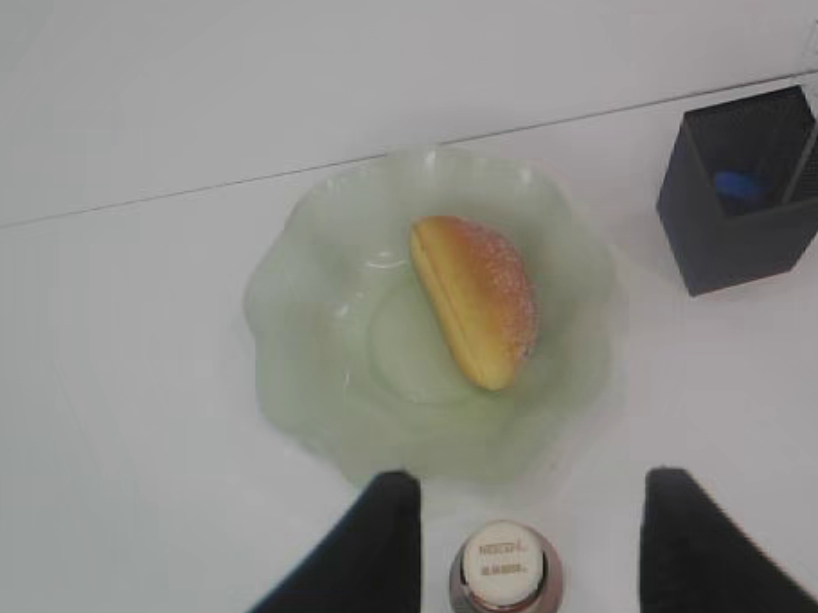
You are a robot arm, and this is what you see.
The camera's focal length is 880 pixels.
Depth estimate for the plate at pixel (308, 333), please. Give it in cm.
53.1 centimeters
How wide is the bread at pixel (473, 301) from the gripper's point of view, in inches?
2.2 inches
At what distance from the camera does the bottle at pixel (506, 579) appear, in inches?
13.7 inches
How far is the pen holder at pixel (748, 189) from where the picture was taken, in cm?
55.4 centimeters
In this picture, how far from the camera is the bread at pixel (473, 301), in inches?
19.9 inches
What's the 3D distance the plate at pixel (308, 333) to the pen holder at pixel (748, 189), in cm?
28.6 centimeters
